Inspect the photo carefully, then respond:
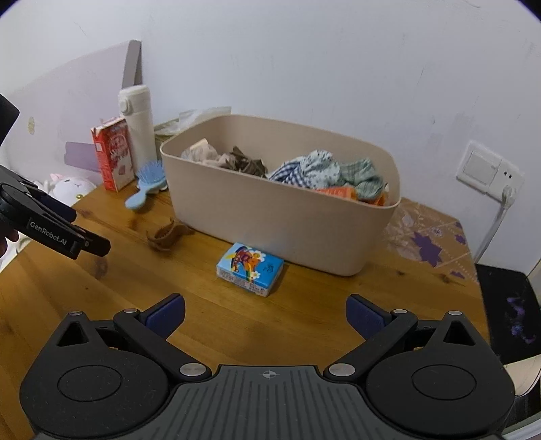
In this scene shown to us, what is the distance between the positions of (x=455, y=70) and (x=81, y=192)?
88.2 cm

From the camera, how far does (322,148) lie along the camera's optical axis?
396 millimetres

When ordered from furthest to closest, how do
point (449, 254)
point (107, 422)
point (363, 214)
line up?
point (449, 254) → point (363, 214) → point (107, 422)

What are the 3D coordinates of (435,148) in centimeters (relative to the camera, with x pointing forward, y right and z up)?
(39.9, 32.7, 17.7)

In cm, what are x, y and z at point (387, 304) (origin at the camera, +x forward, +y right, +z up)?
(28.5, 14.7, -8.3)

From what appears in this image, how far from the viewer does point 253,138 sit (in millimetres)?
425

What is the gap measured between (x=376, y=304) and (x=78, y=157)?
3.006 feet

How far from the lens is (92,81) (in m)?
0.483

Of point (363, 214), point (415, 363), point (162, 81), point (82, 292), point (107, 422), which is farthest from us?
point (162, 81)

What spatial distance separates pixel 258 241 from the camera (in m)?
0.303

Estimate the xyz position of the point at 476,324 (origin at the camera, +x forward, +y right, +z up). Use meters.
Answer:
(0.258, 0.298, -0.126)

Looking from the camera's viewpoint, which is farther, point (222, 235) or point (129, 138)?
point (129, 138)

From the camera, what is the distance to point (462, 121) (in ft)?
1.117

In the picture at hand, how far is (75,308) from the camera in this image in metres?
0.232

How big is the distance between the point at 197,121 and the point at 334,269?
0.372 metres

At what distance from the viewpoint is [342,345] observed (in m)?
0.243

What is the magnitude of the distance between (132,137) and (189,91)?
0.692 ft

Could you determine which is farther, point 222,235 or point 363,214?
point 222,235

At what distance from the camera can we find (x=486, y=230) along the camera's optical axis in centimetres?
43.7

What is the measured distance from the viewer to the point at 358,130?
445 millimetres

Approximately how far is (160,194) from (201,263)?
188 mm

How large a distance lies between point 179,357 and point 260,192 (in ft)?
0.664

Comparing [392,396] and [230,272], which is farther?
[230,272]
